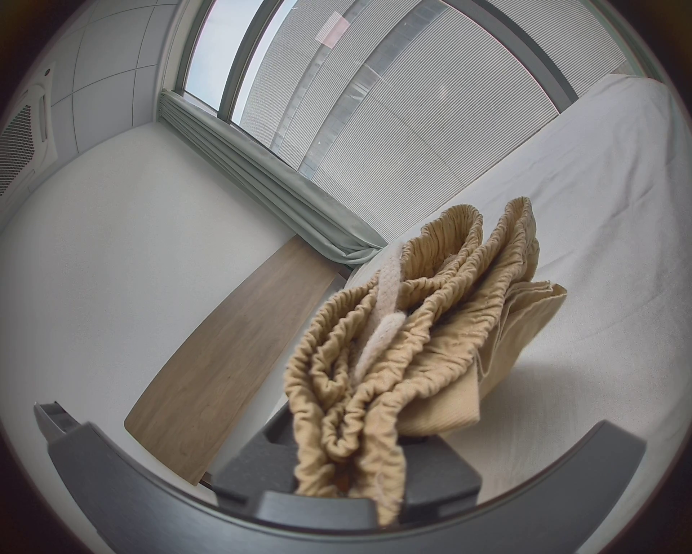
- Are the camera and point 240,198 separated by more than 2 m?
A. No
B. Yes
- A
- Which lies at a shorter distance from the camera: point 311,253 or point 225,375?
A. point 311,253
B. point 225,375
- B
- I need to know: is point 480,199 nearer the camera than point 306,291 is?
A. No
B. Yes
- B
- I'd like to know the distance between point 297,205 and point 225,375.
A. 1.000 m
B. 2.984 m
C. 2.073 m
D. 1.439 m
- A
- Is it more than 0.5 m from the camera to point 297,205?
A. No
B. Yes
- B
